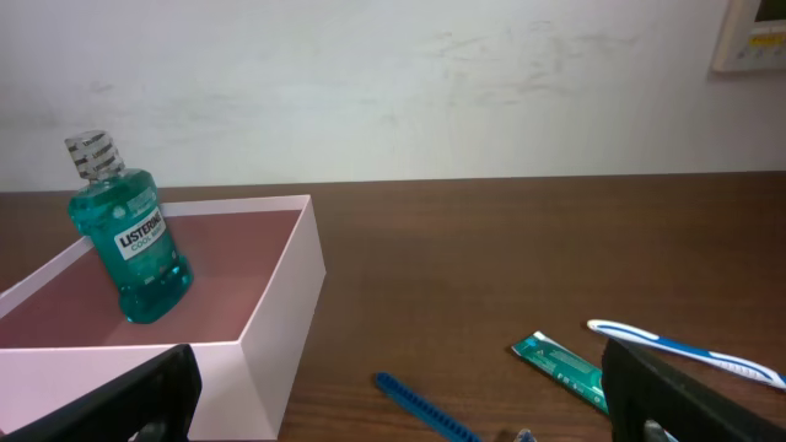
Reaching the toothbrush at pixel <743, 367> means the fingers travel 246 millimetres right, 137 millimetres down and 138 millimetres forward.
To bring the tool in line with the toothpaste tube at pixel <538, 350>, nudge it right.
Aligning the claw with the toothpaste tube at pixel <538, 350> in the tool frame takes 112 millimetres right and 144 millimetres down.
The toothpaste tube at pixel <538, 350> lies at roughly 300 millimetres from the camera.
